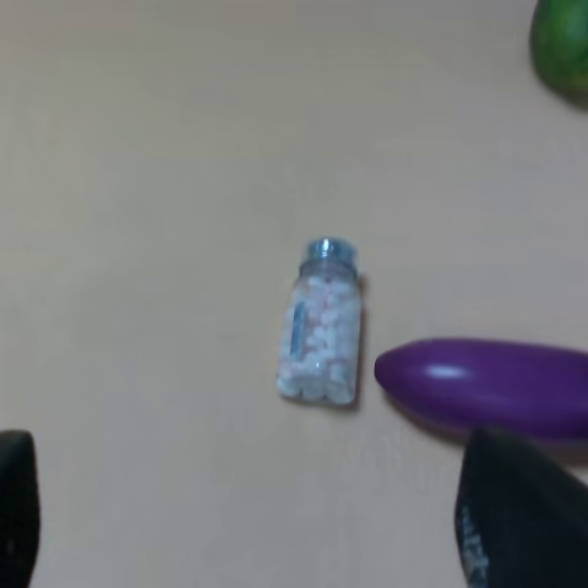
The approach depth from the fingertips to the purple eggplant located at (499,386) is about 206 millimeters.
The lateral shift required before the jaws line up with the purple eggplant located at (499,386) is 128 millimeters right.
